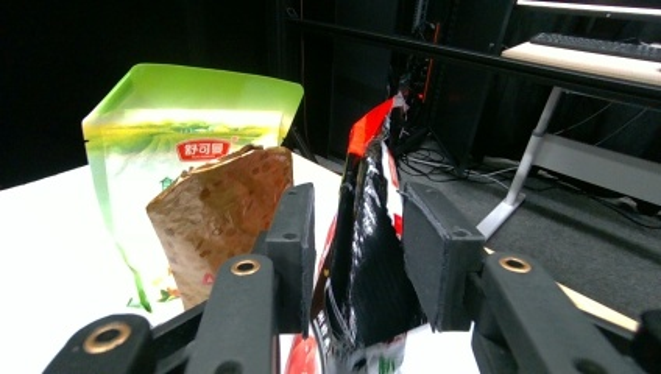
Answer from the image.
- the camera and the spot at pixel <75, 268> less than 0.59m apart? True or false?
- True
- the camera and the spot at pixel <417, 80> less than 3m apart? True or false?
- True
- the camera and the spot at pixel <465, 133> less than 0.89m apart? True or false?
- False
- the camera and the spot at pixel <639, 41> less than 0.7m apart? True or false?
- False
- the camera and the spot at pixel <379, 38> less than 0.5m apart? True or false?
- False
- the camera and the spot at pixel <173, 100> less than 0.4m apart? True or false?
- True
